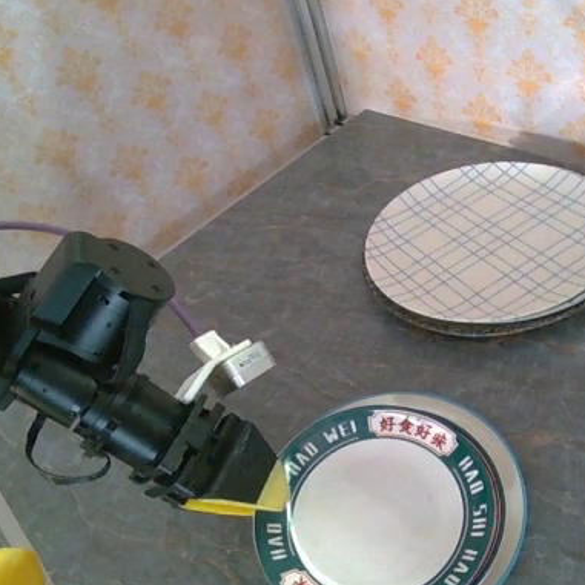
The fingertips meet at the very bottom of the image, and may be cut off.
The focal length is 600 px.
The plate @ (380, 539) sits 36.7 cm from the gripper's fingertips.
